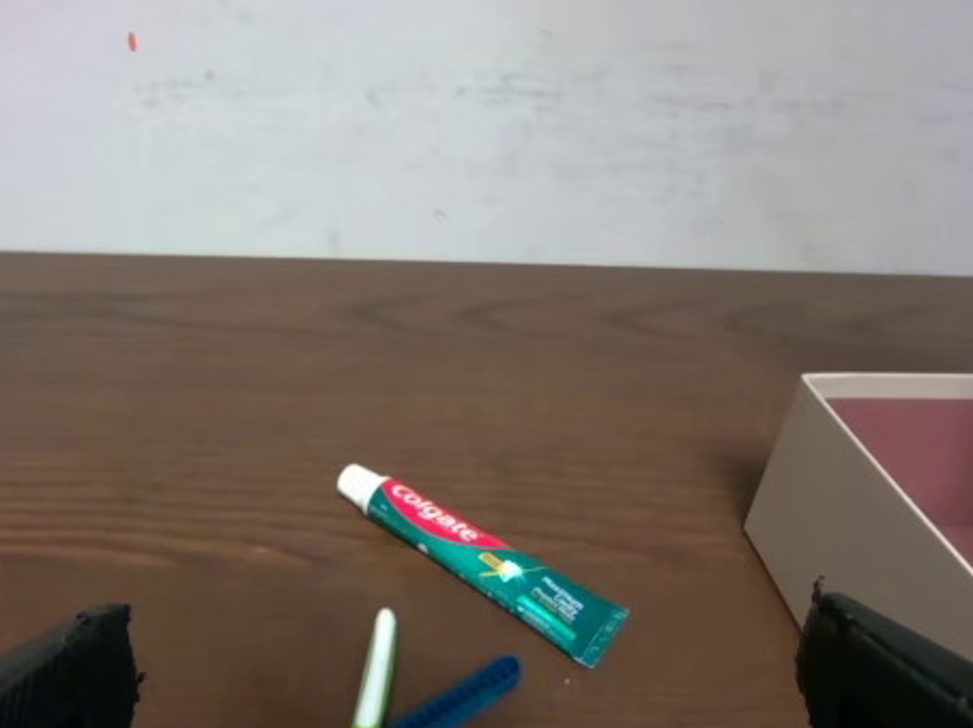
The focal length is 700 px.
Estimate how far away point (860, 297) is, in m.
0.590
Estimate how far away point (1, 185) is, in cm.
55.3
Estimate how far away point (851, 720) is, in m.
0.078
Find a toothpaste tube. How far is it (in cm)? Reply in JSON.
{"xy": [542, 598], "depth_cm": 28.9}
